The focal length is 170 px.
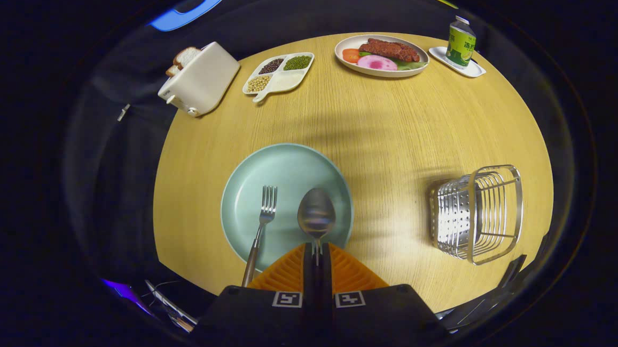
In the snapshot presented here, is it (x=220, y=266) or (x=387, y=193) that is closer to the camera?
(x=387, y=193)

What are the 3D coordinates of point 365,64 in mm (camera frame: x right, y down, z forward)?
(104, -243, 262)

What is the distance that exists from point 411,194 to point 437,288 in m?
0.175

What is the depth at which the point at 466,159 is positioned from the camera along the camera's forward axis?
0.589 feet

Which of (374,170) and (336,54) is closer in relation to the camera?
(374,170)

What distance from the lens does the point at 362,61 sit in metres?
0.267

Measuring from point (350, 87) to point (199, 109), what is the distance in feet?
1.176

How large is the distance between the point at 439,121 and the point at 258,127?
31.3cm

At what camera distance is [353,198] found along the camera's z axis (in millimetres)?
221

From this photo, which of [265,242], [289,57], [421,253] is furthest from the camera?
[289,57]

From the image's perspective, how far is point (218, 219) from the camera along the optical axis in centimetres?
28.0

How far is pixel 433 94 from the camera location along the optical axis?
0.723 feet

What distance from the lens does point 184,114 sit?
1.438ft

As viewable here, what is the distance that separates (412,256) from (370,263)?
0.188 feet

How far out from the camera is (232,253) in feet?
0.839

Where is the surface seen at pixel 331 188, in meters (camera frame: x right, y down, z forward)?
(0.030, 0.023, 0.224)

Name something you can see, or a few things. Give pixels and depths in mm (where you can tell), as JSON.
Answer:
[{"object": "spoon", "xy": [315, 214]}, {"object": "fork", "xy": [261, 224], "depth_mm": 240}, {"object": "small white tray", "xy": [475, 70]}, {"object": "pale green plate", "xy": [289, 162], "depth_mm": 254}, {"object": "wire cutlery holder", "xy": [478, 214]}]

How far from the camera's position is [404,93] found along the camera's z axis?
23.8cm
